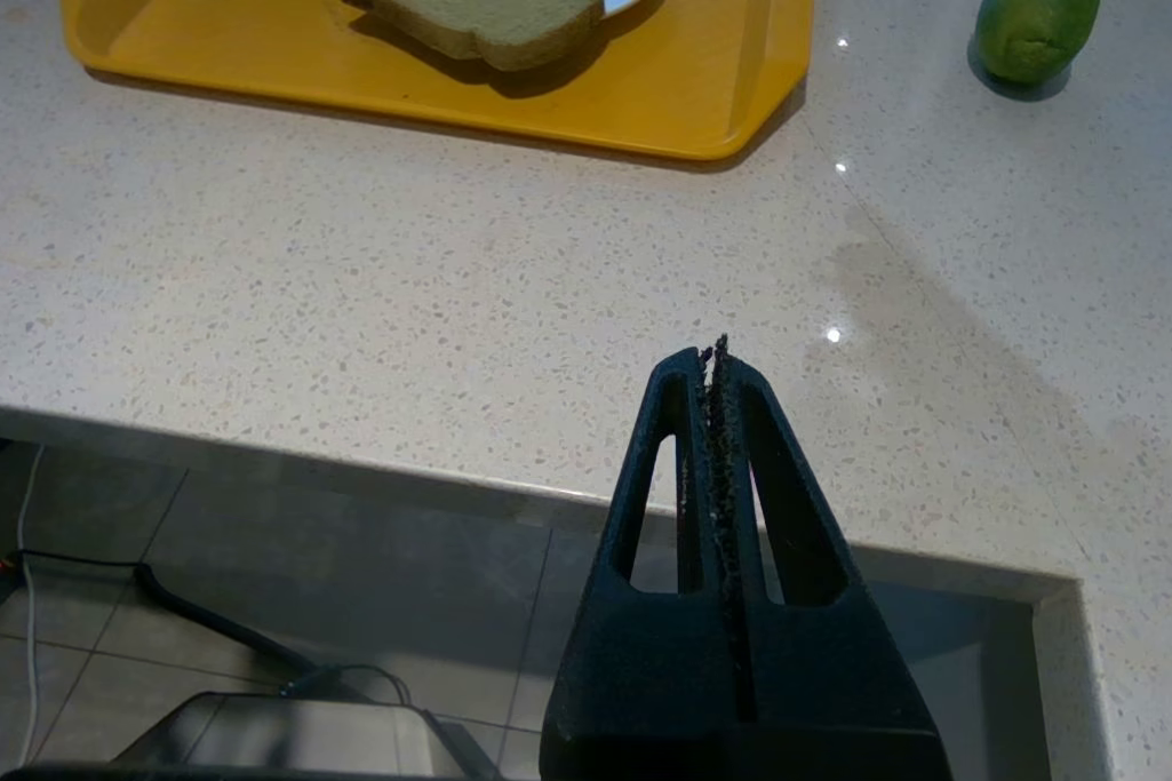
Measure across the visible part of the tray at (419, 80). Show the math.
Physical size ~ 34.7 cm
Endpoints: (154, 80), (799, 80)
Size in the image = 799 - 154 = 645 px
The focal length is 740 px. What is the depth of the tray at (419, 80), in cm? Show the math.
Depth = focal length * physical size / size in the image = 740 * 34.7 / 645 = 39.8 cm
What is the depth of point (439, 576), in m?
1.134
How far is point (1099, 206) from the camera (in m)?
0.397
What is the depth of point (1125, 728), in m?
0.259
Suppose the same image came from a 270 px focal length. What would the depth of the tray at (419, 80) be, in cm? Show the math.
Depth = focal length * physical size / size in the image = 270 * 34.7 / 645 = 14.5 cm
